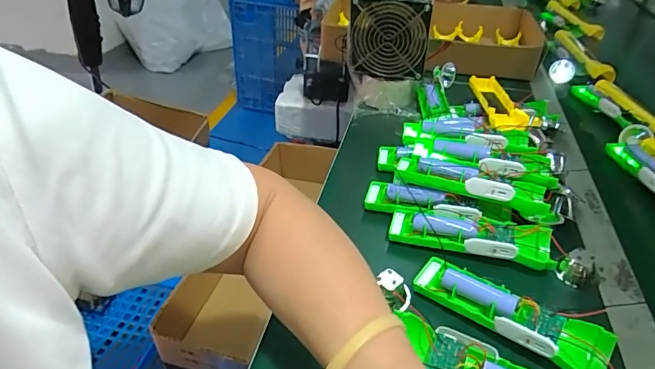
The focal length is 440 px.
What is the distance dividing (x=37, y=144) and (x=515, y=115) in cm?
56.4

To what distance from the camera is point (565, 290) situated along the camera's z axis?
0.434 m

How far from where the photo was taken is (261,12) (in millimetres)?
1943

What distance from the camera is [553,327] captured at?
0.363 m

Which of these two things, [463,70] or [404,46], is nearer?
[404,46]

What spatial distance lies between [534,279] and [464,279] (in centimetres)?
9.6

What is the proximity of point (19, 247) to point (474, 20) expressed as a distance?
0.934m

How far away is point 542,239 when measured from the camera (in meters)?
0.442

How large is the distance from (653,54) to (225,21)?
7.167 ft

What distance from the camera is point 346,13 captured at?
96.7 centimetres

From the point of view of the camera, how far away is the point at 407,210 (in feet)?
1.604

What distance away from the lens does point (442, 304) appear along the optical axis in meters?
0.402

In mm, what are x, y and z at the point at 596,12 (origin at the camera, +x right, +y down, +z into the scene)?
(804, -512, 1259)

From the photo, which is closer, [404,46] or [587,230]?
[587,230]

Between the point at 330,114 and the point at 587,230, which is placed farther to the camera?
the point at 330,114

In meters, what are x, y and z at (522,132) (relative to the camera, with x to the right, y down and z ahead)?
(0.255, -0.067, 0.563)

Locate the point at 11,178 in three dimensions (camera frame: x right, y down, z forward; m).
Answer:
(-0.128, -0.003, 0.188)

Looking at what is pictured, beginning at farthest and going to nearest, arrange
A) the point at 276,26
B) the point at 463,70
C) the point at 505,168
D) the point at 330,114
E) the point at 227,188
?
the point at 276,26, the point at 330,114, the point at 463,70, the point at 505,168, the point at 227,188

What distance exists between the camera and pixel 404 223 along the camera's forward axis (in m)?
0.486

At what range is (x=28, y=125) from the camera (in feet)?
0.639

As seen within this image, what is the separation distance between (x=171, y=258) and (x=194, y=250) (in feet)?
0.046

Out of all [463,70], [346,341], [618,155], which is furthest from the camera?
[463,70]

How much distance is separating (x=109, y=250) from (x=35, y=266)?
0.038 metres
